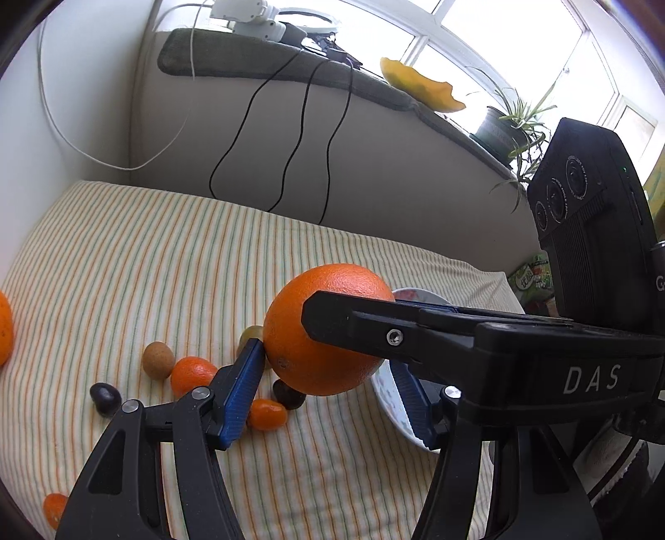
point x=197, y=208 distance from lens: 10.0 in
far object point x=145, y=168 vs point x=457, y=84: point x=457, y=84
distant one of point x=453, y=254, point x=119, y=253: point x=453, y=254
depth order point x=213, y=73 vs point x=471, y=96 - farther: point x=471, y=96
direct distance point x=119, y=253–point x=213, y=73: 11.6 in
